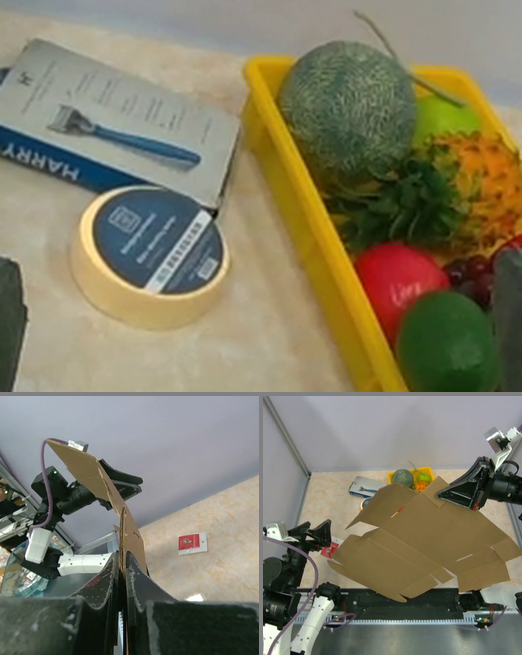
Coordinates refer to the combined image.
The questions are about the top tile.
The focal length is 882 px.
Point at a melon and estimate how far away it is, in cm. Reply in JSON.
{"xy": [347, 104], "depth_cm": 69.5}
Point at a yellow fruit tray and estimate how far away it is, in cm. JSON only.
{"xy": [383, 364], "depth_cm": 57.6}
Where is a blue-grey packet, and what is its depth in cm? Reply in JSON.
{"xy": [107, 127], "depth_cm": 68.7}
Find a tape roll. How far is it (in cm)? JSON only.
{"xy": [152, 251], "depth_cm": 60.9}
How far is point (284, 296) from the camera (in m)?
0.673
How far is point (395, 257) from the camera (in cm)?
63.1
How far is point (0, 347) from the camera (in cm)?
13.7
